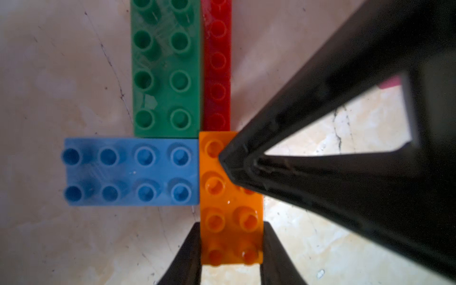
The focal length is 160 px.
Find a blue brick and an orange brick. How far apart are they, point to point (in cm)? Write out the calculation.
Blue brick: pixel (119, 171), depth ~ 7.5 cm
Orange brick: pixel (230, 205), depth ~ 7.7 cm
Difference in the image plane ~ 5.4 cm
Depth difference = 7.7 - 7.5 = 0.2 cm
Total distance = sqrt(difference in the image plane**2 + depth difference**2) = sqrt(5.4**2 + 0.2**2) = 5.4 cm
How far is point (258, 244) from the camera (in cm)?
7.9
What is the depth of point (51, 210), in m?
0.112
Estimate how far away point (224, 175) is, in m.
0.076
